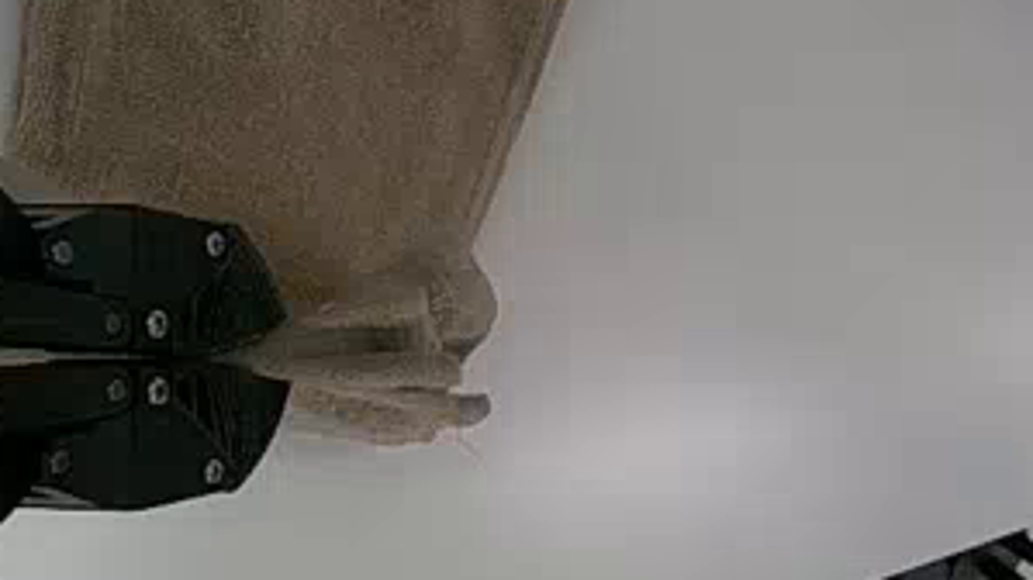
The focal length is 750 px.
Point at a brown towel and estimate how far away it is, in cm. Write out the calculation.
Position in the image: (278, 88)
Edges: (12, 145), (490, 193)
Apparent size = sqrt((490 - 12)^2 + (193 - 145)^2) = 480 px
True size: about 17.0 cm
Distance from the camera = focal length * true size / apparent size = 750 * 17.0 / 480 = 26.6 cm
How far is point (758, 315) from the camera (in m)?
0.42
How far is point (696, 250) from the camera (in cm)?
38.3
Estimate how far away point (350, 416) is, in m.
0.30
